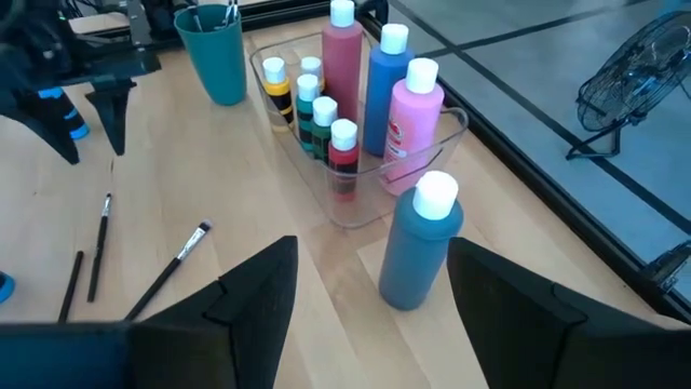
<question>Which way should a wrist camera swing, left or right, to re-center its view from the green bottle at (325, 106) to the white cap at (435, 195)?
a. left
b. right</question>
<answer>b.</answer>
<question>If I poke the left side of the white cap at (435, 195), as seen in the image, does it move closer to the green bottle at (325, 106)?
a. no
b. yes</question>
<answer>a.</answer>
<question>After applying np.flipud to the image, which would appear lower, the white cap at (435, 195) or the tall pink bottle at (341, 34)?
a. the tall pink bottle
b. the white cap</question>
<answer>a.</answer>
